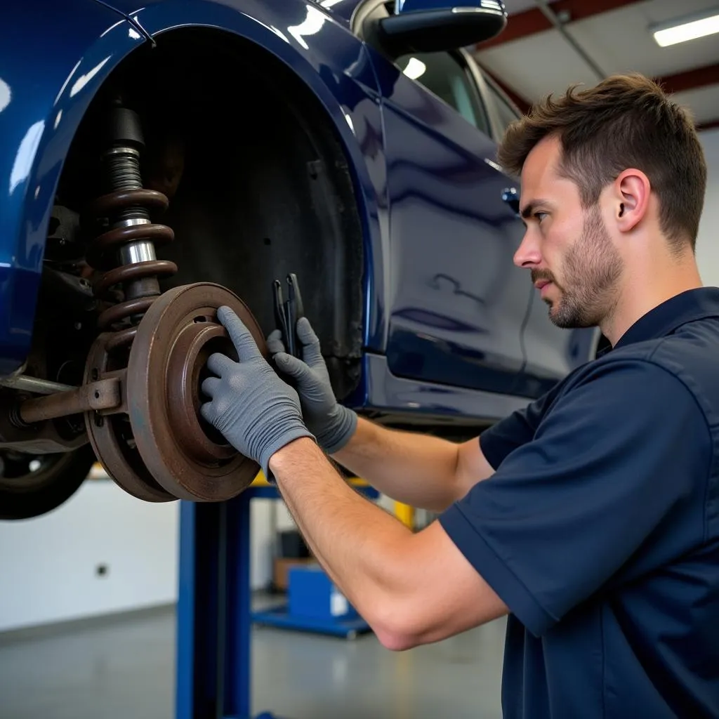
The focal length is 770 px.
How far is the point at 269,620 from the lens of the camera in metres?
4.32

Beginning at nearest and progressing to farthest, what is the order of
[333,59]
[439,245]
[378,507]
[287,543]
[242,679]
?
[378,507] → [333,59] → [439,245] → [242,679] → [287,543]

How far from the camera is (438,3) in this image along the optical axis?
1276 mm

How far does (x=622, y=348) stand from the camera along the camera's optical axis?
2.93ft

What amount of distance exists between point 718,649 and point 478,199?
99 cm

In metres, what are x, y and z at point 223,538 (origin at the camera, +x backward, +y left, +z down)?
(-2.22, 0.39, 0.52)

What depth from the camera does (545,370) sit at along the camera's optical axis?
6.20 ft

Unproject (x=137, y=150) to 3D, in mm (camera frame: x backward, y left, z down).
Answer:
(-988, 285, -268)

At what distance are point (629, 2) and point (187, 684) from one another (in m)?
4.55

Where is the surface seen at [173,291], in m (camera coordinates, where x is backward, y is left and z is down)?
(-0.90, 0.22, -0.08)

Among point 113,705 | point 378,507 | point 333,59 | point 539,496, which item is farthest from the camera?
point 113,705

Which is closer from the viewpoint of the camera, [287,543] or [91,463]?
[91,463]

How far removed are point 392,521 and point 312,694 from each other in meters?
2.49

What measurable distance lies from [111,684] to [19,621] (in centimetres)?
107

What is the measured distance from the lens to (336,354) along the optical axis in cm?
124

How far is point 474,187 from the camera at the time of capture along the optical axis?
5.14 ft

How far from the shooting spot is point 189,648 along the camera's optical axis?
214cm

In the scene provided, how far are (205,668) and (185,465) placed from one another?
1.52m

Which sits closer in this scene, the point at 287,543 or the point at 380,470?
the point at 380,470

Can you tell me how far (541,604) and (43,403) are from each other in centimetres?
60

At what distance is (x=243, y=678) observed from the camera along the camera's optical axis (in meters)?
2.20

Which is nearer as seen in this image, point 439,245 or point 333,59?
point 333,59

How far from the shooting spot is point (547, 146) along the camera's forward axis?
110 cm
